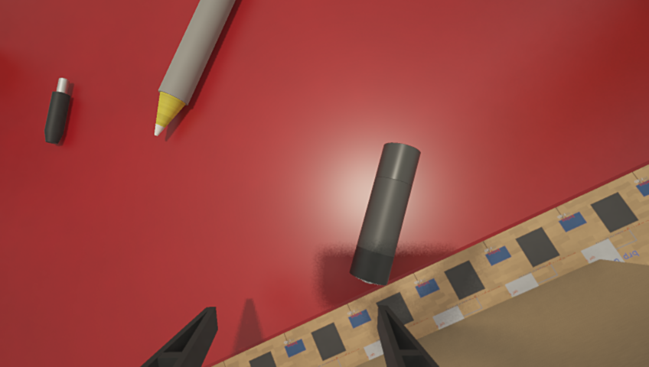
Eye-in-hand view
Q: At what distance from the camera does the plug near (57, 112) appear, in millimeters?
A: approx. 188 mm
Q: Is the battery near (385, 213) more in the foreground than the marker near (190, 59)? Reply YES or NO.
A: YES
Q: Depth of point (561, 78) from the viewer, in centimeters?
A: approx. 14.2 cm
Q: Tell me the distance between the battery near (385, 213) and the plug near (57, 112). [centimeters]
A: approx. 21.9 cm
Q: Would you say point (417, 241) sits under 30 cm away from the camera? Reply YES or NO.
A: YES
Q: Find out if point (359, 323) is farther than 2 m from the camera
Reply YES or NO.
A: NO
